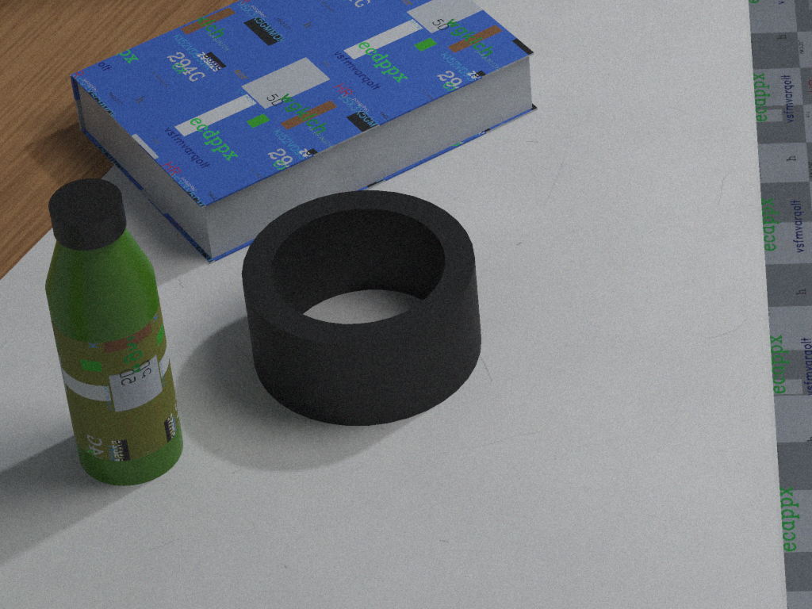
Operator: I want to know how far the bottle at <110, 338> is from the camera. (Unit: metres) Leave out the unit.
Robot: 1.32
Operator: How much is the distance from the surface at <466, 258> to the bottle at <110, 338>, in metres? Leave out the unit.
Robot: 0.17
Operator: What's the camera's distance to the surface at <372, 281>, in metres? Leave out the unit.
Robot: 1.45
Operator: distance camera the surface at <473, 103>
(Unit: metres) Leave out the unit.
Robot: 1.52
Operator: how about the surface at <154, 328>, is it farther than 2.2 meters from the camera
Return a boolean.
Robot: False
